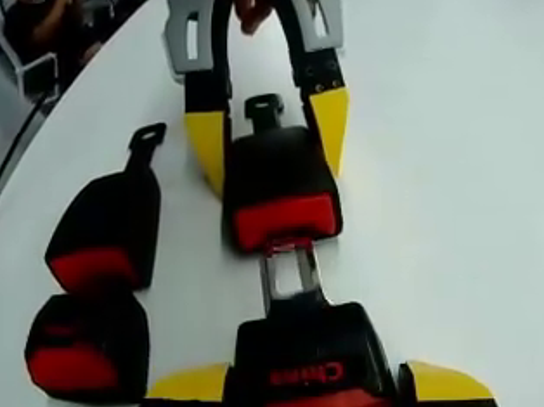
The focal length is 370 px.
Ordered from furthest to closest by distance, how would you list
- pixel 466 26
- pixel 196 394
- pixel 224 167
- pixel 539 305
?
pixel 466 26, pixel 224 167, pixel 539 305, pixel 196 394

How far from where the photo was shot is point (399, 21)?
393 mm

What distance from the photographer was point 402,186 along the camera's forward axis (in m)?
0.189

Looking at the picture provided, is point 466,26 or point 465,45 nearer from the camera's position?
point 465,45

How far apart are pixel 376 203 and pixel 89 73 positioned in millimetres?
444

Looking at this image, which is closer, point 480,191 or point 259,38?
point 480,191

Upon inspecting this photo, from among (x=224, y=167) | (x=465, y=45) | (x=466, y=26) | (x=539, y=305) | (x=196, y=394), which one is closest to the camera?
(x=196, y=394)

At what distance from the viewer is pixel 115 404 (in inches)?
4.98

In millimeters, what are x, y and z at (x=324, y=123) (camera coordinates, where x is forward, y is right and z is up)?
(186, 27, 41)

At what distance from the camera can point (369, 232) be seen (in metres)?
0.170

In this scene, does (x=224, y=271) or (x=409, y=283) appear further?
(x=224, y=271)

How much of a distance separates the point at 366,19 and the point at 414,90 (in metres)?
0.202

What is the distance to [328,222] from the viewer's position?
158 mm

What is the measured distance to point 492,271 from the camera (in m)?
0.141

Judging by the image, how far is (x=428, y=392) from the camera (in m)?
0.080

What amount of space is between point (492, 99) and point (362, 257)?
0.185m

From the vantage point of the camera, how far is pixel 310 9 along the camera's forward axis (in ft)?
0.571

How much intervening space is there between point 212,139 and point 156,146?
0.090 meters

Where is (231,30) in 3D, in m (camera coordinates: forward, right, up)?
(0.446, -0.057, 0.229)

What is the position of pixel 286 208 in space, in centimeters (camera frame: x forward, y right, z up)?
(15.4, 0.6, -0.2)

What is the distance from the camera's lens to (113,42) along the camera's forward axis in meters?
0.546

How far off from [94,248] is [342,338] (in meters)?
0.110

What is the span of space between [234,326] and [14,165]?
299mm
